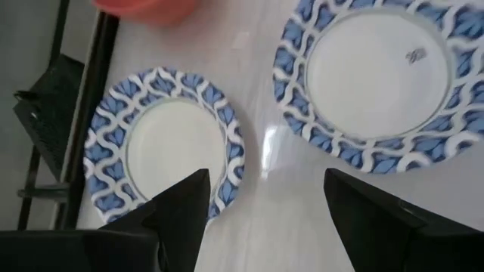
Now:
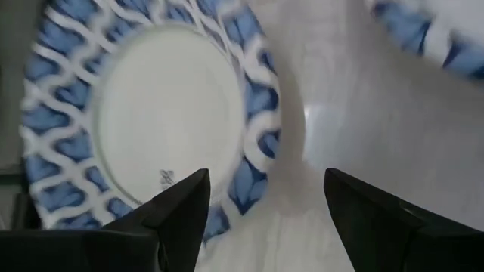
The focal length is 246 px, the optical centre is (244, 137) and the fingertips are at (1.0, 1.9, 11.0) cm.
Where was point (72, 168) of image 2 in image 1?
[114, 184]
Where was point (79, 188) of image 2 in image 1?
[119, 197]
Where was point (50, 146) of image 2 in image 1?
[101, 170]
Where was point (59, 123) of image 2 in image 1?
[106, 155]
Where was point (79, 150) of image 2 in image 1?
[117, 173]
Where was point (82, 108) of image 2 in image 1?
[119, 146]
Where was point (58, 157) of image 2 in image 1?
[106, 177]
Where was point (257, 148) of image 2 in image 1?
[233, 174]
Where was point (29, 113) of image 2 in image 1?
[89, 150]
